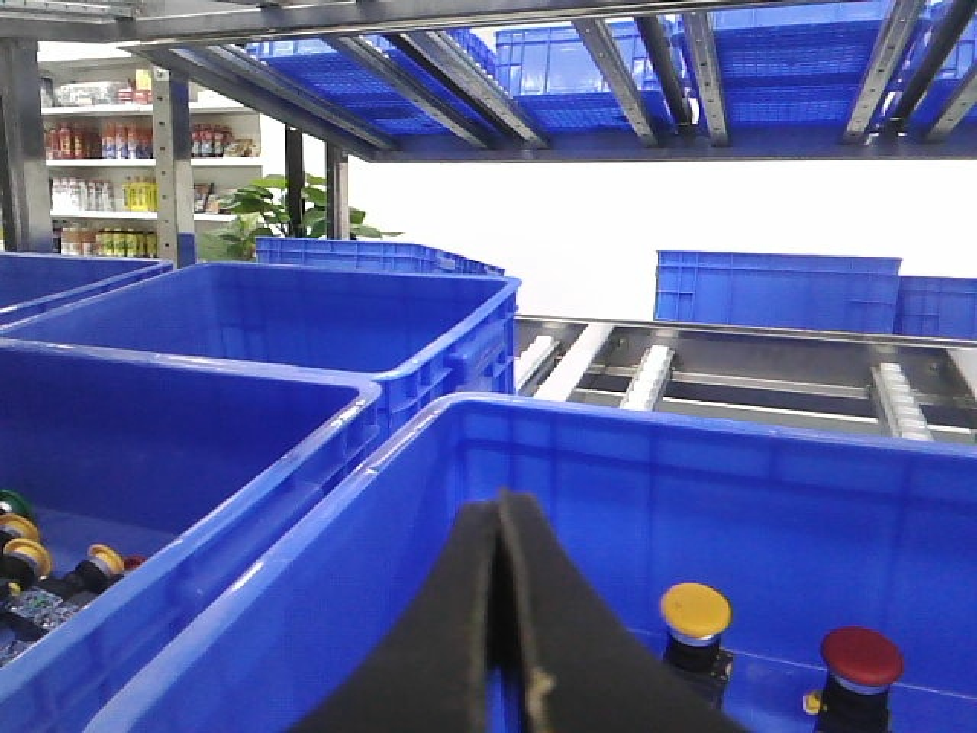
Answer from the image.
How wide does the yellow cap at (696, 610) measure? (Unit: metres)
Close to 0.037 metres.
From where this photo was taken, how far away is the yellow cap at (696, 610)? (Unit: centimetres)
Looks like 42.1 centimetres.
